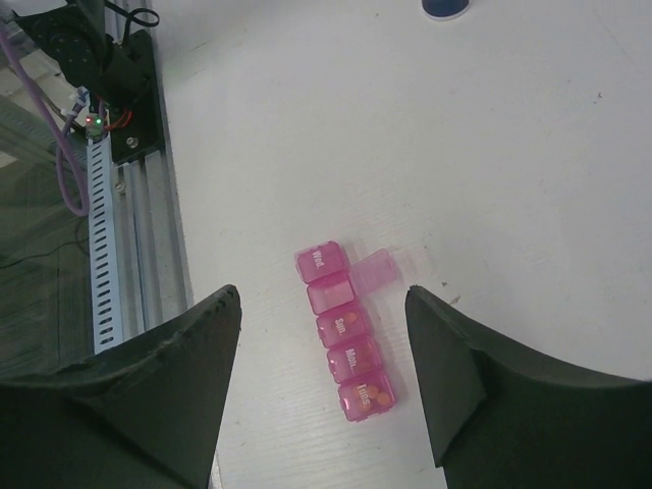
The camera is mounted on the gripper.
[request] Estimate the distance between the camera and the spot at pixel [200, 183].
1: 17 in 2: 9 in 3: 2 in 4: 4 in
[reply] 1
[request] how far the spot at pixel [342, 249] from the spot at pixel [200, 183]
1: 4 in 2: 7 in
[reply] 2
[request] Give the depth of the spot at pixel [257, 410] relative to the camera.
1: 26 in 2: 13 in
[reply] 2
[request] From this vantage point, how far off is the spot at pixel [342, 249]?
1: 24 in 2: 41 in 3: 14 in
[reply] 3
[request] Distance, the spot at pixel [440, 174] to the spot at pixel [78, 110]?
1: 30 in 2: 20 in
[reply] 2
[request] depth of the spot at pixel [212, 390]
1: 9 in 2: 18 in 3: 2 in 4: 4 in
[reply] 4
[request] The spot at pixel [440, 174] closer than the spot at pixel [78, 110]?
1: No 2: Yes
[reply] 2
